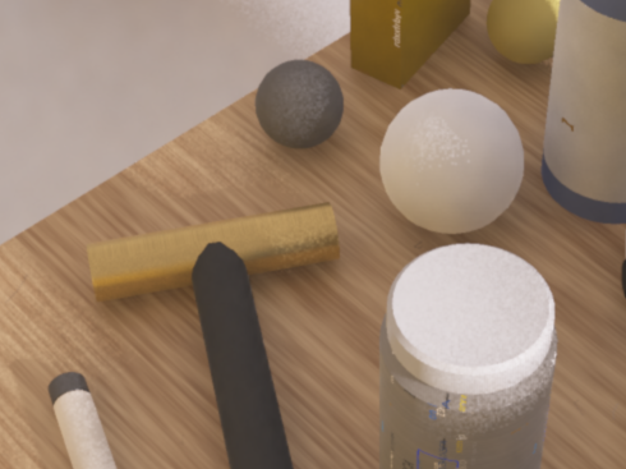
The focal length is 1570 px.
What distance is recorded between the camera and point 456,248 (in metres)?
0.562

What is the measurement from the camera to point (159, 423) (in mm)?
666

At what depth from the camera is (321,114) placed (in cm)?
74.2

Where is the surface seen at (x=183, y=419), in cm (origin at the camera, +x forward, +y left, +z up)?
(66.7, 5.5, -7.8)

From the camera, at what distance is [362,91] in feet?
2.608

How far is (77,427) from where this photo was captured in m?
0.647

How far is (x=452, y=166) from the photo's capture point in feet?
2.241

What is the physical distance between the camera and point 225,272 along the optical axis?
0.686 m

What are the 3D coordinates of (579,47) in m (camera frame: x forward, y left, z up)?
(0.665, -0.113, 0.079)

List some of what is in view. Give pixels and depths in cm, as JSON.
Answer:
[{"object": "hammer", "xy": [242, 382], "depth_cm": 64.7}, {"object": "ball", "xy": [451, 161], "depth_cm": 68.3}, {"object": "jar", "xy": [464, 396], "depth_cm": 54.0}]

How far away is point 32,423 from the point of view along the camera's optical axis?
66.8cm

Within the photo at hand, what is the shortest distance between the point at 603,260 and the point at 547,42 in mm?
124
